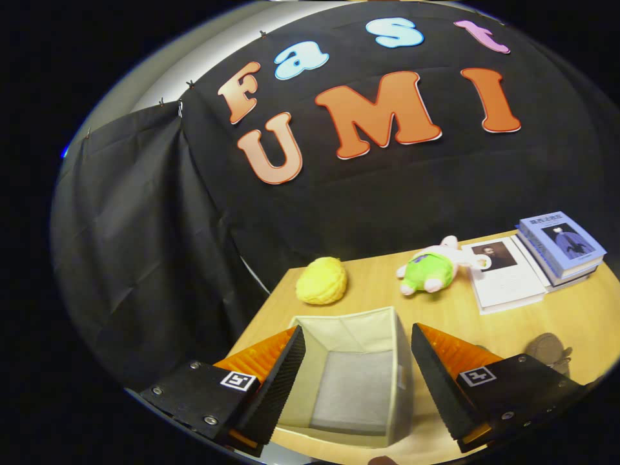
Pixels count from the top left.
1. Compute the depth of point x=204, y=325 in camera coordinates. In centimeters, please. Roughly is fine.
about 87 centimeters
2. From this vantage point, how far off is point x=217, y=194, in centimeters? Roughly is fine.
about 105 centimeters
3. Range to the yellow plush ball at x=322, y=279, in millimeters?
about 589 millimeters
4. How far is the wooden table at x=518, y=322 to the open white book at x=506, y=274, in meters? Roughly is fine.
about 0.15 meters
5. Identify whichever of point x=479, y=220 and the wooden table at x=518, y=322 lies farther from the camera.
point x=479, y=220
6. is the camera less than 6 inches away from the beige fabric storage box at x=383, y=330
no
